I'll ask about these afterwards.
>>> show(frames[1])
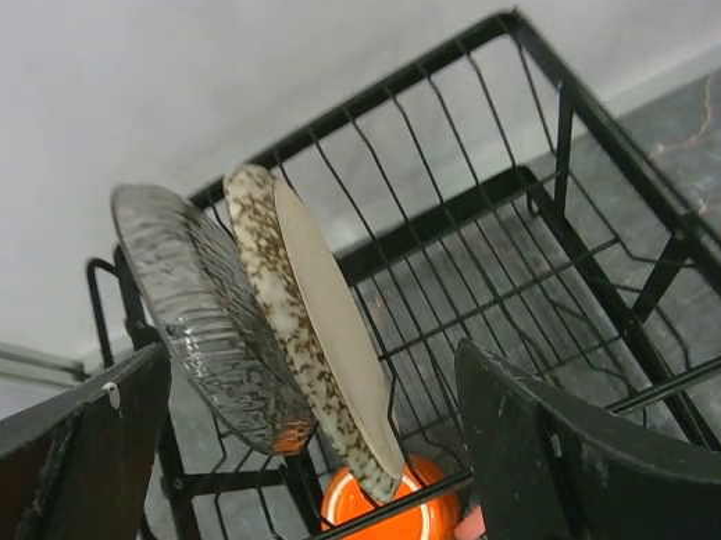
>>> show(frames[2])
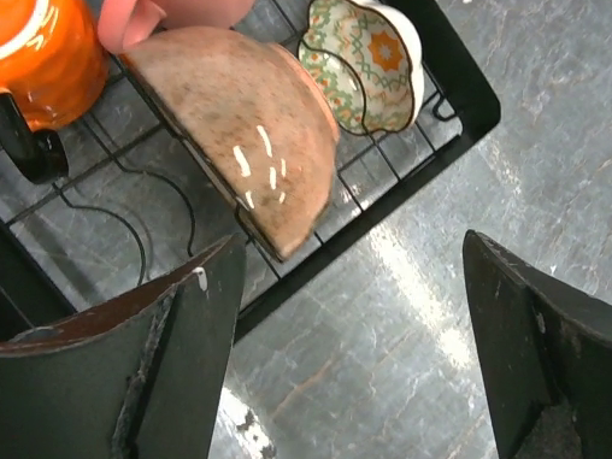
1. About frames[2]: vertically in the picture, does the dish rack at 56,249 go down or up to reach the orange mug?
up
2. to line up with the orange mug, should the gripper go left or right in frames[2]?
left
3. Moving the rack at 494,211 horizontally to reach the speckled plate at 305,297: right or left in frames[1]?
left
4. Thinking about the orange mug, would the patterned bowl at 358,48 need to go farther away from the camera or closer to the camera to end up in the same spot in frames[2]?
closer
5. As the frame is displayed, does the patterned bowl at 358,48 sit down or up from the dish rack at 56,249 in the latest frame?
up
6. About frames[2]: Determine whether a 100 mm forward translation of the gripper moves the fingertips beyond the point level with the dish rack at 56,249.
yes
